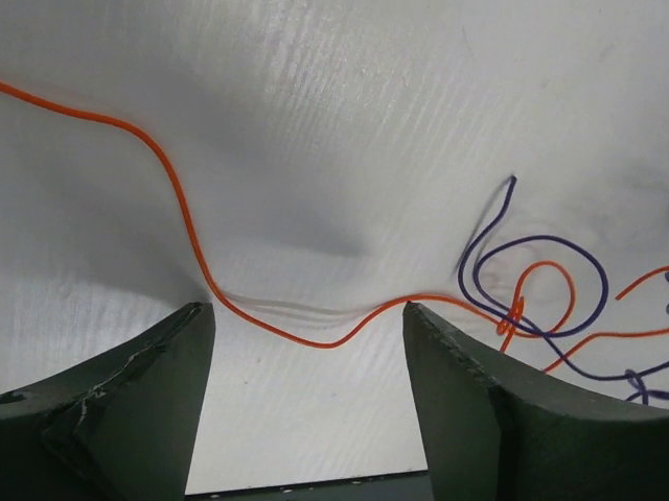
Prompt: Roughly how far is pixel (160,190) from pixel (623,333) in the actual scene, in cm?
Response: Estimated: 29 cm.

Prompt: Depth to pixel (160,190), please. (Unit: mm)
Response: Roughly 122 mm.

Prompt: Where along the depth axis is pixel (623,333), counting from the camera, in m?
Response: Somewhere near 0.29 m.

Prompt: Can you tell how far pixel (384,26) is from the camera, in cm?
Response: I'd say 12 cm.

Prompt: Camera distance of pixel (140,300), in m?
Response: Somewhere near 0.14 m.

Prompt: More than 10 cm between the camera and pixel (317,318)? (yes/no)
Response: Yes

